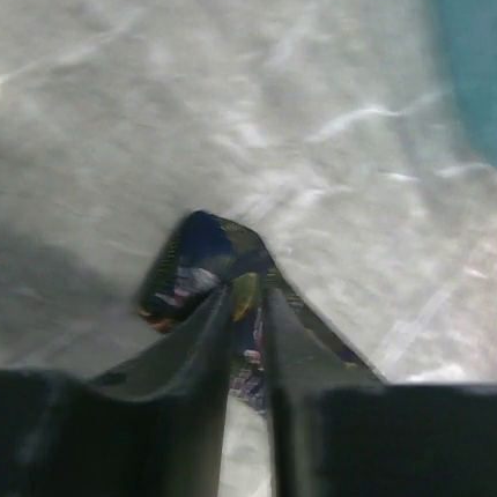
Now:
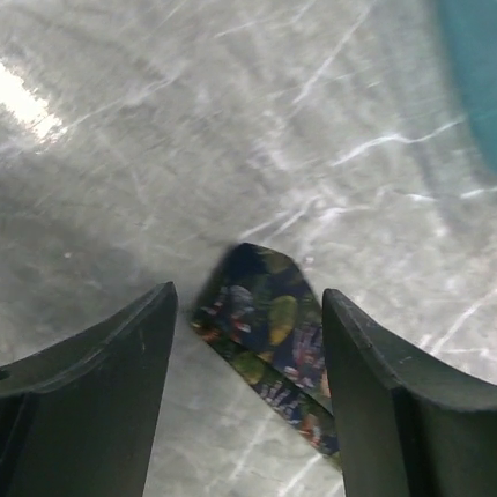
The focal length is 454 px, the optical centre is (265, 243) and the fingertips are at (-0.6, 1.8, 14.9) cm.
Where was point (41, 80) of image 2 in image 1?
out of view
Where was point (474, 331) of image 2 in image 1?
[444, 312]
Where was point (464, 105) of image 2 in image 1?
[448, 74]
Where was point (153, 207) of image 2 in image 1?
[101, 194]
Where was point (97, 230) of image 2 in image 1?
[28, 226]
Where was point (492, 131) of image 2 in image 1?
[475, 103]
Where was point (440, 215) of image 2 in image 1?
[420, 195]
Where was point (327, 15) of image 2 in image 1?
out of view
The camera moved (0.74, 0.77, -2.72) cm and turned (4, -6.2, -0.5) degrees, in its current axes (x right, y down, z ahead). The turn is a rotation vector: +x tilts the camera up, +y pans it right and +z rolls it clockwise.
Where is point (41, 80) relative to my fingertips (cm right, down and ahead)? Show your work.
Match in image 1: out of view, so can't triangulate
Depth ≈ 13.6 cm
Right of the camera = (x - centre x) * depth / focal length = (41 - 265) * 13.6 / 454 = -6.7 cm
Down from the camera = (y - centre y) * depth / focal length = (80 - 243) * 13.6 / 454 = -4.9 cm
From the fingertips = (right, down, depth) - fingertips = (-6.7, -4.9, 13.6) - (-0.6, 1.8, 14.9) = (-6.1, -6.7, -1.3) cm
Between the fingers? no
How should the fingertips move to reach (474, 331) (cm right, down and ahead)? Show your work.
Match in image 1: (444, 312)
Lens distortion: small
Corrected for the turn = (444, 312) rotated by (-4, 6.2, 0.5) degrees = (506, 351)
Disparity in x = 506 - 474 = 32 px
Pixels from centre = 506 - 265 = 241 px
Depth = (focal length * move right - pixels from centre * move ahead) / disparity = (454 * 0.74 - 241 * (-2.72)) / 32 = (335.96 - (-655.52)) / 32 = 991.48 / 32 = 31.0 cm
Right of the camera = (x - centre x) * depth / focal length = (474 - 265) * 31.0 / 454 = 14.3 cm
Down from the camera = (y - centre y) * depth / focal length = (331 - 243) * 31.0 / 454 = 6.0 cm
From the fingertips = (right, down, depth) - fingertips = (14.3, 6.0, 31.0) - (-0.6, 1.8, 14.9) = (14.9, 4.2, 16.1) cm
Between the fingers? no
